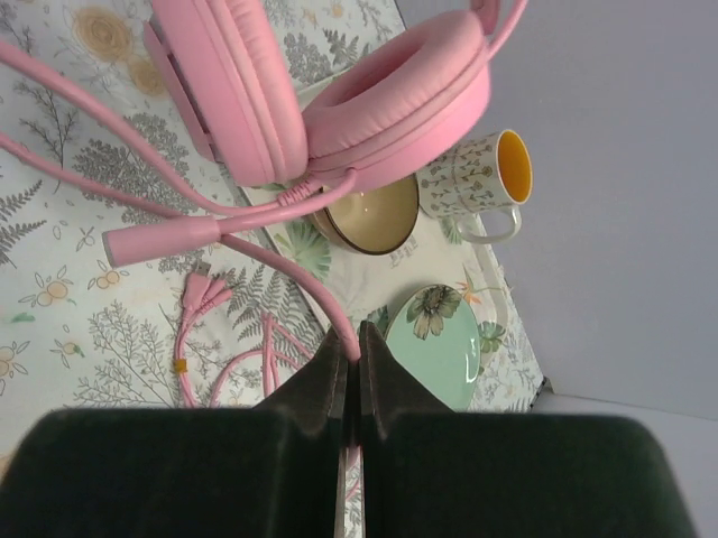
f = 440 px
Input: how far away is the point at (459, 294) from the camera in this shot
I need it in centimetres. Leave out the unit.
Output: 58.5
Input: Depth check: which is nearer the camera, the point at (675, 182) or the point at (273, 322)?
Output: point at (273, 322)
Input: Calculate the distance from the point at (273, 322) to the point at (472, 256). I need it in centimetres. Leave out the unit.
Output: 34.7
